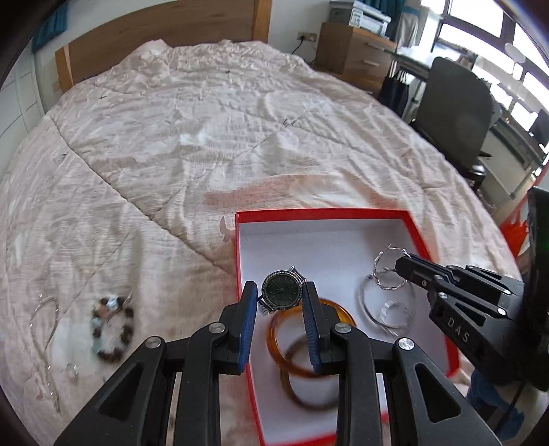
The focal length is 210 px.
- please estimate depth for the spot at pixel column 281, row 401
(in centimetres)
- 13.2 centimetres
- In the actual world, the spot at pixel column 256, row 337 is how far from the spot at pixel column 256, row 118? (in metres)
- 0.386 metres
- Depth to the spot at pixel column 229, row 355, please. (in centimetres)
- 6.7 centimetres
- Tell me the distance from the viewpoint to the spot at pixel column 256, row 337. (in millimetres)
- 163 millimetres
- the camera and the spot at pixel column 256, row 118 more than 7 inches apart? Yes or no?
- Yes
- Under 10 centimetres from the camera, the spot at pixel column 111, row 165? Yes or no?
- No
